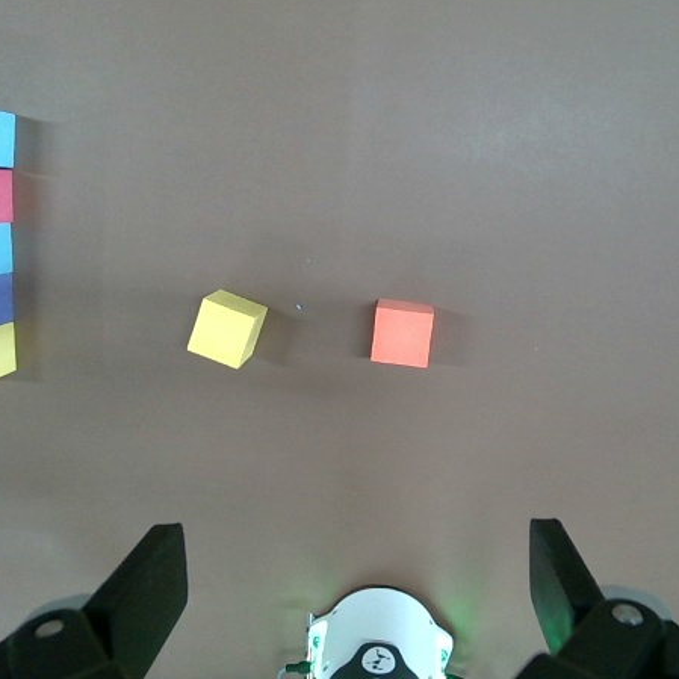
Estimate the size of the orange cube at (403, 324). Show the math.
True size ≈ 6.9 cm
Edge pixels: (399, 365), (406, 302)
Apparent size = √((406 - 399)² + (365 - 302)²) = 63 px
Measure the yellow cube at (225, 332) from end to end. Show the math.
True size ≈ 7.4 cm
Edge pixels: (216, 360), (238, 297)
Apparent size = √((238 - 216)² + (360 - 297)²) = 67 px
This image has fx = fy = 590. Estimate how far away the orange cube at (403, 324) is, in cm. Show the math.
Distance from the camera = focal length · true size / apparent size = 590 · 6.9 / 63 = 64.6 cm
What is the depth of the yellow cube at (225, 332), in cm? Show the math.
Distance from the camera = focal length · true size / apparent size = 590 · 7.4 / 67 = 65.2 cm
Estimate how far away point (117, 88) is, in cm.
64.0
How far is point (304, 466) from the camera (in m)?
0.73
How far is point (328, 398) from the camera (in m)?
0.71
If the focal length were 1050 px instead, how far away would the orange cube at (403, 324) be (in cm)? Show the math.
Distance from the camera = focal length · true size / apparent size = 1050 · 6.9 / 63 = 115.0 cm
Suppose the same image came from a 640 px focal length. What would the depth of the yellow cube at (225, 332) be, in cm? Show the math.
Distance from the camera = focal length · true size / apparent size = 640 · 7.4 / 67 = 70.7 cm
